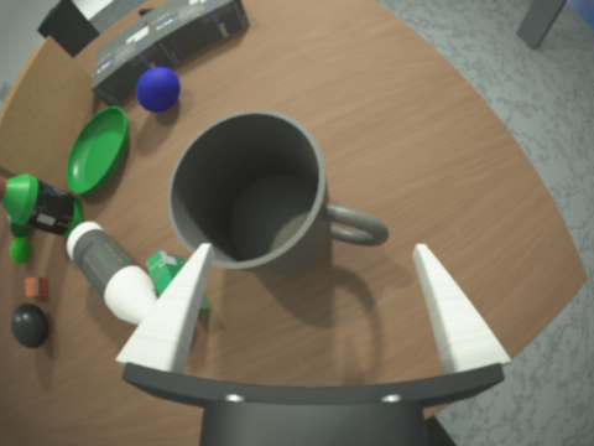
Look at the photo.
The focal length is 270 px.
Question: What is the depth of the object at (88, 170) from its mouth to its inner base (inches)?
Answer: 0.9 in.

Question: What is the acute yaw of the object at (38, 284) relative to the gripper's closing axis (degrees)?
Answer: 9 deg.

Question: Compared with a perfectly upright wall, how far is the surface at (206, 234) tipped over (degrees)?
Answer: 0 deg.

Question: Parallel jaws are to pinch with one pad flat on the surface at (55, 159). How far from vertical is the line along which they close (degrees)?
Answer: 90 deg.

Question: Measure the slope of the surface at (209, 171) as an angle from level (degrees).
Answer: 90 deg.

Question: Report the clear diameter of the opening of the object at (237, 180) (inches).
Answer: 3.4 in.

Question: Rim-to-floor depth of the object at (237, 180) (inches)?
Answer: 3.6 in.

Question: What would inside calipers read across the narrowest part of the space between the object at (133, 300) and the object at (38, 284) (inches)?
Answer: 5.2 in.

